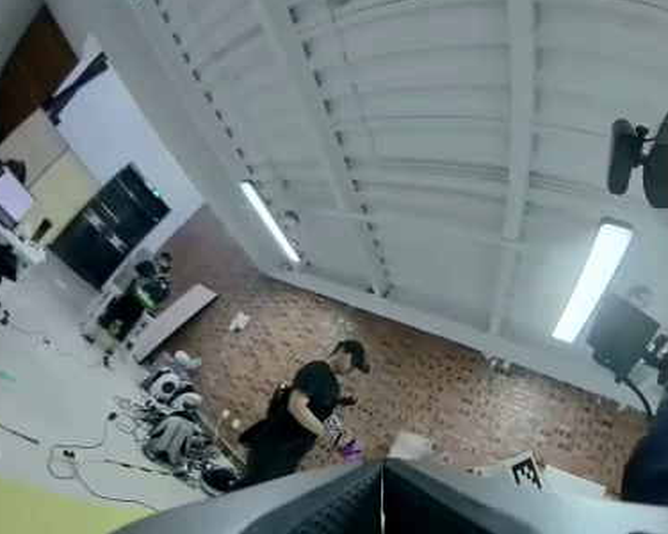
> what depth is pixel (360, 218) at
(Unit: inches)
roughly 103.5 in
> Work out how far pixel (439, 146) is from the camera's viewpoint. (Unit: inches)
roughly 71.9 in
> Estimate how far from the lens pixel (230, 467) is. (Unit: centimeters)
roughly 231.6 cm
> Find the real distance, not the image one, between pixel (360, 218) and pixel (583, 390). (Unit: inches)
roughly 110.0 in
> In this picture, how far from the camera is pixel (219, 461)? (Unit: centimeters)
roughly 231.4 cm
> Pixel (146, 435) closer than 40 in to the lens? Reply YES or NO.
NO
